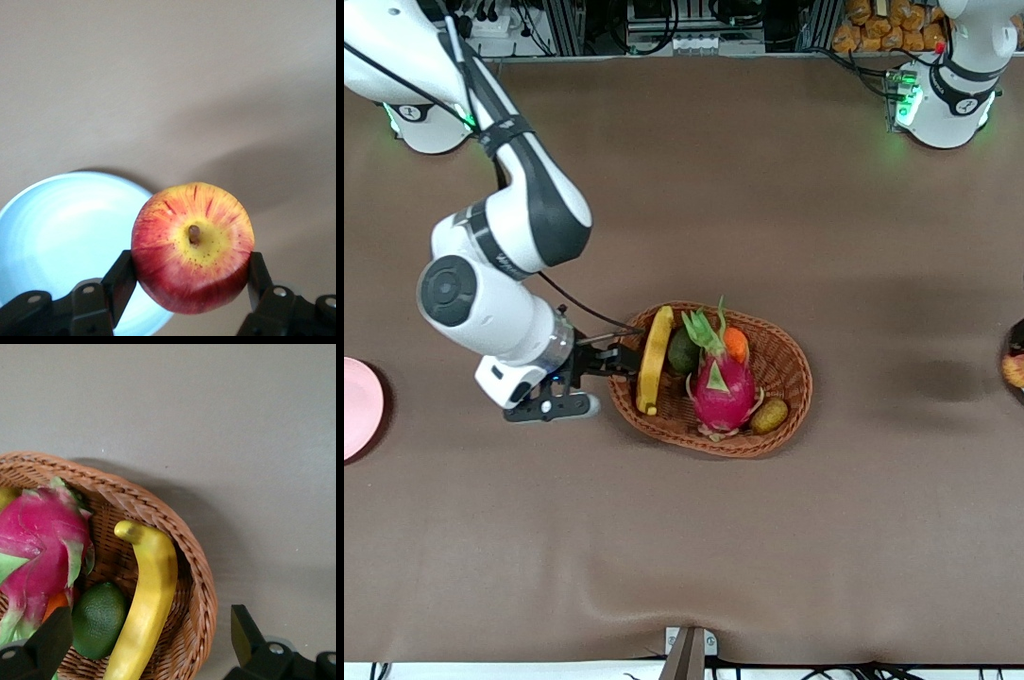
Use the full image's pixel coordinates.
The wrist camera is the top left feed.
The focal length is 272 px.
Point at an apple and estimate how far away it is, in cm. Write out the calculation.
Location: (193, 247)
Opposite edges: (179, 186), (208, 310)
Size in the image = √((208 - 179)² + (310 - 186)²) = 127 px
Real size ≈ 6.6 cm
Distance = focal length × real size / size in the image = 272 × 6.6 / 127 = 14.1 cm
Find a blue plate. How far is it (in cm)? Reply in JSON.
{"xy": [46, 238], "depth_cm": 28.7}
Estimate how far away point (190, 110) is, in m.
0.280
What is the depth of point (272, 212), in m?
0.305
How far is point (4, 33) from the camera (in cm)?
25.7
